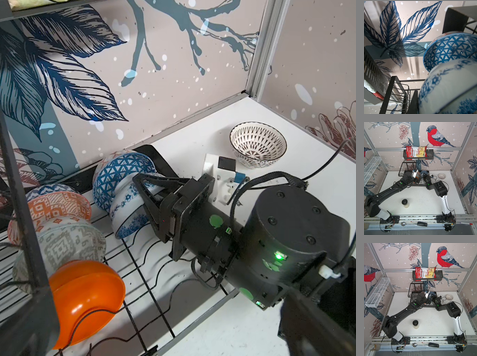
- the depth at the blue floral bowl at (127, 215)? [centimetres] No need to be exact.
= 31
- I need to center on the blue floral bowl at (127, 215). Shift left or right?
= left
